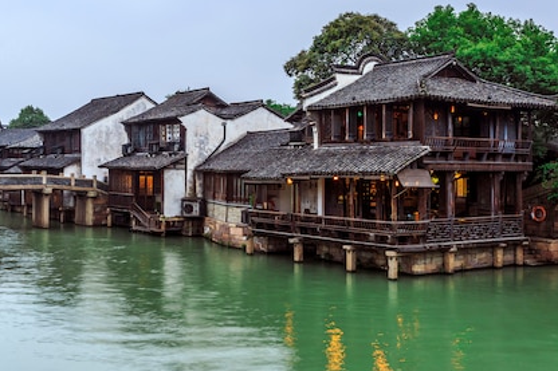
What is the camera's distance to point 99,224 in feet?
187

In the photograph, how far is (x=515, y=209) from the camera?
1471 inches

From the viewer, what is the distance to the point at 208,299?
2909 cm

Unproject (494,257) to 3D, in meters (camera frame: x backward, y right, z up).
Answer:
(-35.28, 10.13, -3.40)

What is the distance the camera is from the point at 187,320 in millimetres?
25475

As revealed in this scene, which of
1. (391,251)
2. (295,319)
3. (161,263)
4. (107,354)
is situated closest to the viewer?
(107,354)

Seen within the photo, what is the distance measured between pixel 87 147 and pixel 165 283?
29401mm

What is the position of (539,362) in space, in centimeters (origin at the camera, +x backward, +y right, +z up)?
(-2051, 711, -482)

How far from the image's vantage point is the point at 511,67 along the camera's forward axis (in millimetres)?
41691

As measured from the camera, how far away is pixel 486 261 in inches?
1384

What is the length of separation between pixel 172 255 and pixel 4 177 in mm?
17680

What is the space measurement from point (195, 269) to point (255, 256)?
16.2 feet

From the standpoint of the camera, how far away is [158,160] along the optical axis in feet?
169

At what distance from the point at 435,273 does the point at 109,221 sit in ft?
99.0

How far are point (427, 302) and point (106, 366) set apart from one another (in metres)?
13.2

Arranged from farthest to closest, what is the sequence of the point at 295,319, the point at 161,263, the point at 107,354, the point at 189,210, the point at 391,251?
the point at 189,210 → the point at 161,263 → the point at 391,251 → the point at 295,319 → the point at 107,354

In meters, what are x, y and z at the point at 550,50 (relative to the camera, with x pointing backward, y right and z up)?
(-43.82, 15.96, 7.97)

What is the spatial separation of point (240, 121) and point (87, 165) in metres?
14.2

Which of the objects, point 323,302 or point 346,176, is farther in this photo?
point 346,176

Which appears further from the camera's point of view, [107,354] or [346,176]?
[346,176]

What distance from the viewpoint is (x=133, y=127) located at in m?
58.6

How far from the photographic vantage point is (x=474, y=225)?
33912mm

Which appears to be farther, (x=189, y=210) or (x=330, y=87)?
(x=189, y=210)
